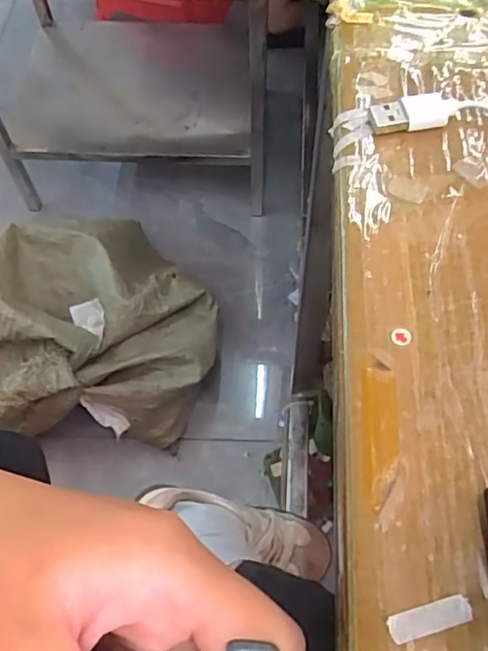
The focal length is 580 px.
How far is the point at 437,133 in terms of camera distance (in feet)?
0.719

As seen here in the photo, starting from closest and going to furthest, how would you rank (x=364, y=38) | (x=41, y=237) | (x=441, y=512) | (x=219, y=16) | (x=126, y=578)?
(x=126, y=578), (x=441, y=512), (x=364, y=38), (x=41, y=237), (x=219, y=16)

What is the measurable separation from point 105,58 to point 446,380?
54.95 inches

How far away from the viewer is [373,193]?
207mm

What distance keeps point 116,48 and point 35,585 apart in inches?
56.78

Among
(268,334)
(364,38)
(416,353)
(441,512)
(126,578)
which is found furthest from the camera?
(268,334)

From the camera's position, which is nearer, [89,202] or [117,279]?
[117,279]

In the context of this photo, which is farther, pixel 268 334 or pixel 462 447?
pixel 268 334

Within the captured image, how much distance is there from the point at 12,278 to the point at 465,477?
84.4 centimetres

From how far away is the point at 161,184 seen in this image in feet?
4.212

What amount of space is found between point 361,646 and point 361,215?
0.431 ft

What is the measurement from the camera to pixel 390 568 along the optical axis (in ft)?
0.487

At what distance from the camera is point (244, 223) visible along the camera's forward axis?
1.232m

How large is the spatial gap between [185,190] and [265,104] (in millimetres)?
329

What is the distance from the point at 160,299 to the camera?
941mm

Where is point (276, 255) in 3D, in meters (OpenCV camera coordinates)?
(0.066, -0.144, 1.190)

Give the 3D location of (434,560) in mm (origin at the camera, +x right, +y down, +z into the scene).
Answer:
(48, 59, 149)

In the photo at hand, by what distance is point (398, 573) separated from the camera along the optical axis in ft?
0.484

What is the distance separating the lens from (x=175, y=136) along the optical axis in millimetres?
1230

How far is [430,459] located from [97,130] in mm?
1245

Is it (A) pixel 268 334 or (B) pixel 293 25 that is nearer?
(A) pixel 268 334

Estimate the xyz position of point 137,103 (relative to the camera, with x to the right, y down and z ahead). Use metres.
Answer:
(-0.222, -0.463, 1.201)

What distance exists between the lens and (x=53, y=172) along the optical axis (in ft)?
4.260
